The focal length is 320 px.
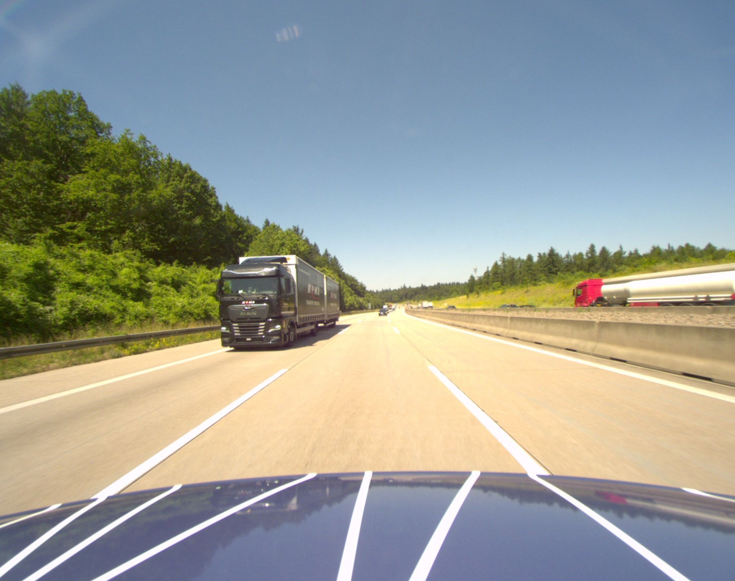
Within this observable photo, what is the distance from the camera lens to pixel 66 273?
16894mm

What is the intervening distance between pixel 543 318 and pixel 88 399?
53.0 feet

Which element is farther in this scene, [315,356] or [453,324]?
[453,324]

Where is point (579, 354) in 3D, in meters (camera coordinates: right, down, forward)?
(6.42, 1.94, 9.49)

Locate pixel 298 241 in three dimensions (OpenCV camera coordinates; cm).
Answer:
(-991, -686, 4566)

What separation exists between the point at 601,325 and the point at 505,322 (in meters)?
6.49

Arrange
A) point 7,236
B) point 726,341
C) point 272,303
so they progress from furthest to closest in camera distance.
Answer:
point 7,236, point 272,303, point 726,341

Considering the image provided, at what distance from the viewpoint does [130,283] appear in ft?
66.0

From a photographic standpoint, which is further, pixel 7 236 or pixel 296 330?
pixel 7 236

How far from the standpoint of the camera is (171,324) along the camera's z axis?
20.2 m

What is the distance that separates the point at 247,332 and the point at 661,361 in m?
12.2

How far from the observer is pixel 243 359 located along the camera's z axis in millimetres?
10975

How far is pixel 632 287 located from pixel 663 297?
2983 mm

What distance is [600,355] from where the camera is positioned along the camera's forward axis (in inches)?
344

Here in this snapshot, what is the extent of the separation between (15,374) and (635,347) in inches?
622

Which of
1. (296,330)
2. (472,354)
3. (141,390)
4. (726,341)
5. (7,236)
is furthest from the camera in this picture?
(7,236)

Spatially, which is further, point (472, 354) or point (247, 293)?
point (247, 293)

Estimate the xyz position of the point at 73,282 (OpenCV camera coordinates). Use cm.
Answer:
(-1519, -40, 1651)

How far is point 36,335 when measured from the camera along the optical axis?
12.4 meters

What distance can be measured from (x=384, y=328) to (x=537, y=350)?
1475 centimetres

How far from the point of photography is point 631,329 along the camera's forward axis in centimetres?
787

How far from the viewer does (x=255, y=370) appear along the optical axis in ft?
29.1

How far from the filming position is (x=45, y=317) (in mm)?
13267
